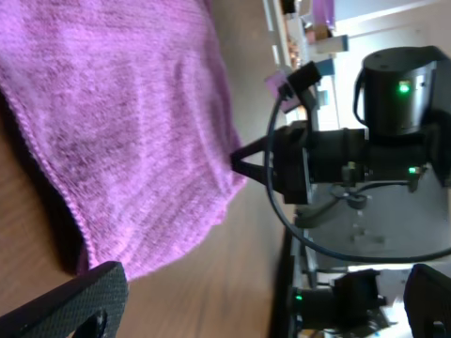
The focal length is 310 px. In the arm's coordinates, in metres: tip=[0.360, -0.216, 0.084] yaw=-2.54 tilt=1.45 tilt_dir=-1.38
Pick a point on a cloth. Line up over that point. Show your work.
Cloth: pixel (104, 66)
Spot straight below the gripper: (20, 299)
Error right in the picture ~ -0.022 m, ignoring height (the point only appears right of the landing spot because of the viewpoint)
Error up in the picture ~ 0.123 m
Picture right, in the arm's axes = (cos(yaw), sin(yaw)) = (cos(-2.54), sin(-2.54)) = (-0.824, -0.566)
Picture up, in the arm's axes = (-sin(yaw), cos(yaw)) = (0.566, -0.824)
Move = error right * picture right + error up * picture up = -0.022 * (-0.824, -0.566) + 0.123 * (0.566, -0.824) = (0.088, -0.089) m
New position = tip + move = (0.360, -0.216) + (0.088, -0.089) = (0.448, -0.305) m
Length of the move = sqrt(0.088**2 + (-0.089)**2) = 0.125 m
Lined up to begin with (within 0.02 m)? 0.125 >= 0.02, so no
